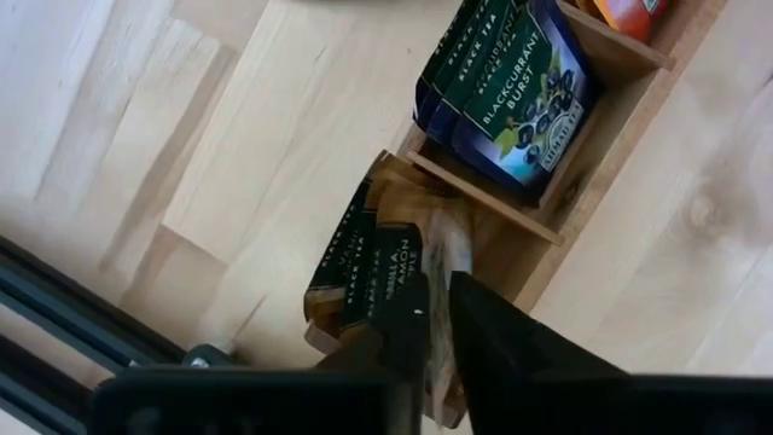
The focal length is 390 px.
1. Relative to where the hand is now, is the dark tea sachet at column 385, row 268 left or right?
Should be left.
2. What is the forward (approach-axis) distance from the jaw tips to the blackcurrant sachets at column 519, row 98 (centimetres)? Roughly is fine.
That'd be 6 cm.
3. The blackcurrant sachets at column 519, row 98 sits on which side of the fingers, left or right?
The blackcurrant sachets at column 519, row 98? right.
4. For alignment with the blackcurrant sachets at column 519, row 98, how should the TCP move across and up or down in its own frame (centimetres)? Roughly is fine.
It's 4 cm right and 5 cm up.
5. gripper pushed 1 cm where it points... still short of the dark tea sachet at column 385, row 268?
Yes.
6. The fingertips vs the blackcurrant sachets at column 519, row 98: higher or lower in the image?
The fingertips are lower in the image.
